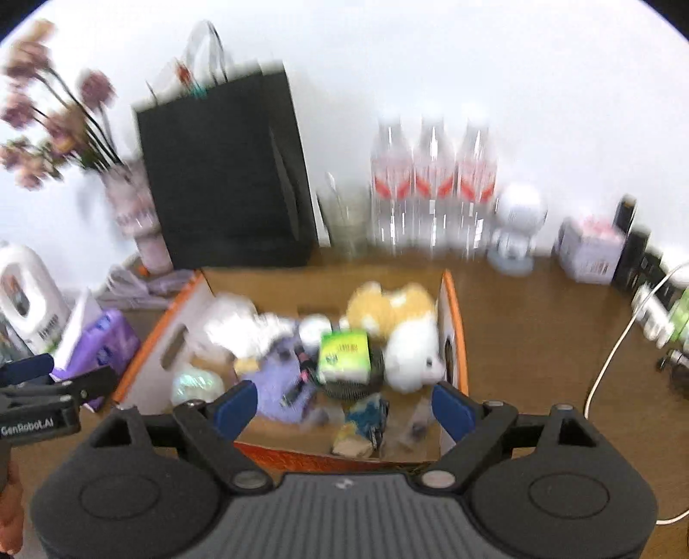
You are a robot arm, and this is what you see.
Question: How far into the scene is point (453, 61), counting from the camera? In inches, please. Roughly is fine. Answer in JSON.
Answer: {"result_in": 13}

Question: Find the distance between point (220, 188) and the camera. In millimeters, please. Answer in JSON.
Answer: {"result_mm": 429}

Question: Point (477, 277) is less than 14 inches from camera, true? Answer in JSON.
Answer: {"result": false}

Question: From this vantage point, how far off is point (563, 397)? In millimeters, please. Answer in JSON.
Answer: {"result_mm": 287}

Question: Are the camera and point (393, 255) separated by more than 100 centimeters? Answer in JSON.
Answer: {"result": false}

